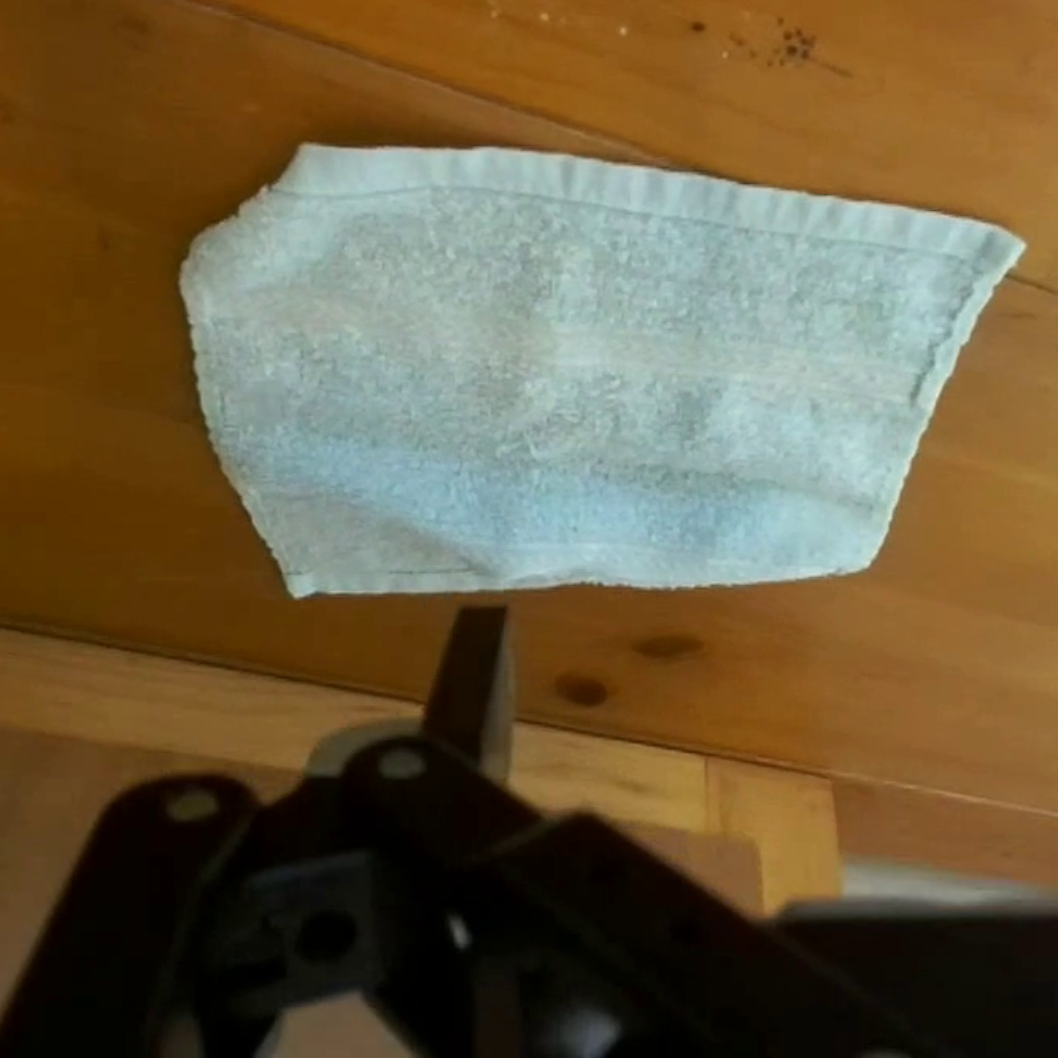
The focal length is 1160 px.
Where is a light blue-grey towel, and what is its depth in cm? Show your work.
Position in the image: (574, 369)
Opposite edges: (197, 371), (949, 371)
Apparent size = 949 - 197 = 752 px
Real size: about 24.4 cm
Depth = focal length * real size / apparent size = 1160 * 24.4 / 752 = 37.6 cm
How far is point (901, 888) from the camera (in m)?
0.703
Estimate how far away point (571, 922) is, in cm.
8.6
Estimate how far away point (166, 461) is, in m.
0.417
